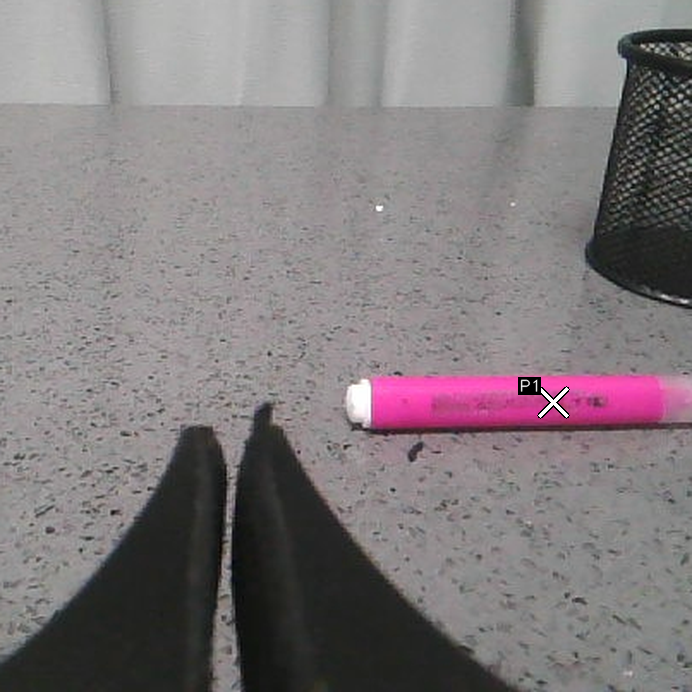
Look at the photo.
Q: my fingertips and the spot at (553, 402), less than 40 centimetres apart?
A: Yes.
